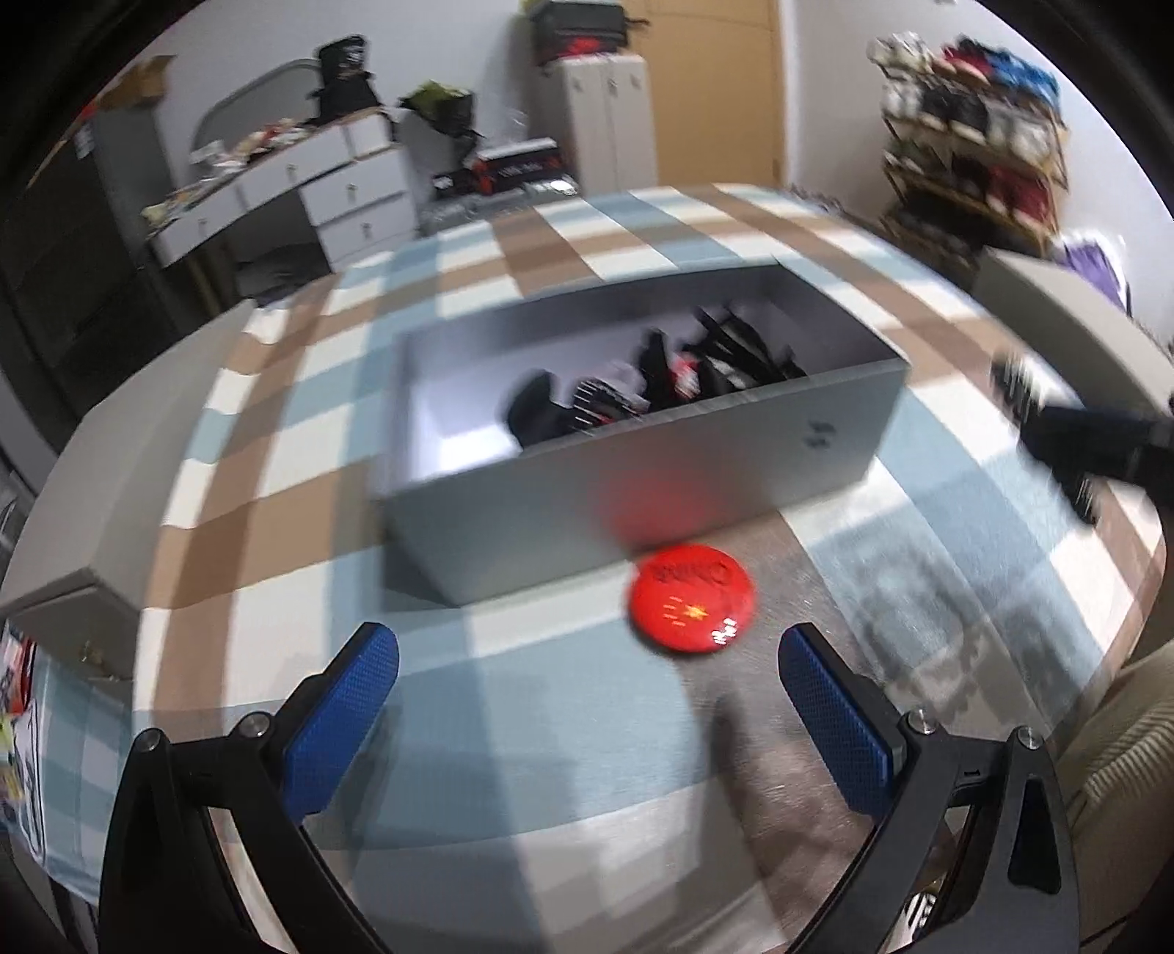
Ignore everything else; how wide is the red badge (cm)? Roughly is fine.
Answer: Roughly 4 centimeters.
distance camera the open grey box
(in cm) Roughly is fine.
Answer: Roughly 14 centimeters.
